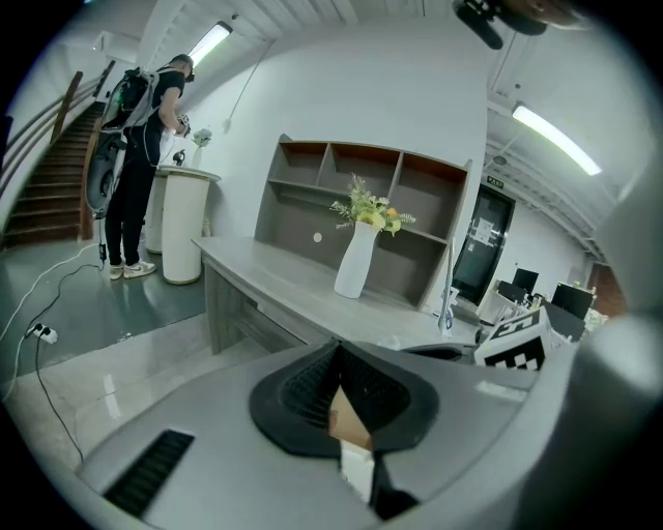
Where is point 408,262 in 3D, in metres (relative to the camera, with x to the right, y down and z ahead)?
(0.322, -0.006, 0.628)

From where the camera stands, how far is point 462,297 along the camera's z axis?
2.72 meters

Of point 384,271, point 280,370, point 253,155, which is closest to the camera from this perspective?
point 280,370

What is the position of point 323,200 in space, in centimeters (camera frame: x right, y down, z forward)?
(-4.6, -31.4, 73.5)

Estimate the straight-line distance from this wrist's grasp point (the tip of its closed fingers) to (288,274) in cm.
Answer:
44.3

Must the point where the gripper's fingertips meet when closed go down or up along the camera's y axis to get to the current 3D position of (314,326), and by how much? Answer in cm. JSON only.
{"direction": "down", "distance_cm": 8.3}

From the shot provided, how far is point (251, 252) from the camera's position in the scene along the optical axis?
62.2cm

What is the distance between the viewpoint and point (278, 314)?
409mm

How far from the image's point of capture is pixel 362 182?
15.82 inches

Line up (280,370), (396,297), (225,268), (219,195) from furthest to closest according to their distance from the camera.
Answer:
(219,195), (396,297), (225,268), (280,370)

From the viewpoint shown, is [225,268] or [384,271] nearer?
[225,268]

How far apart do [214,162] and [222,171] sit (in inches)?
8.63

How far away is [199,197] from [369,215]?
1.07 metres

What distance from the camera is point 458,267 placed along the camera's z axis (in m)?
2.69

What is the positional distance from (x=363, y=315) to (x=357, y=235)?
23.1 centimetres

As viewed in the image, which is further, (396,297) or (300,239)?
(300,239)

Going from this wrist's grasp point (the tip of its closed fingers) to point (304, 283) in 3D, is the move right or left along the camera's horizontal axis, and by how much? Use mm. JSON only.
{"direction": "left", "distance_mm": 102}

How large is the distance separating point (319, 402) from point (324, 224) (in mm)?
742

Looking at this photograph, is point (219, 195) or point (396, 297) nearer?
point (396, 297)

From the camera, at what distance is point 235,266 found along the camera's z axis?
448 mm

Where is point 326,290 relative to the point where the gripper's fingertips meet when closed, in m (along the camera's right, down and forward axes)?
(-0.028, 0.031, 0.384)

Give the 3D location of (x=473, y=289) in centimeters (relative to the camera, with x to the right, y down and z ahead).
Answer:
(296.4, 53.7, 261.3)

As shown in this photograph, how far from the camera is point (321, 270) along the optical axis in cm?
66.7

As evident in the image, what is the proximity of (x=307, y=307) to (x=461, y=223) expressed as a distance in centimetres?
67.4

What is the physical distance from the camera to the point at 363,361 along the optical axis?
8.1 centimetres

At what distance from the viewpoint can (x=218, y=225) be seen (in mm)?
1140

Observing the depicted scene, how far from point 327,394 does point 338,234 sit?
2.287ft
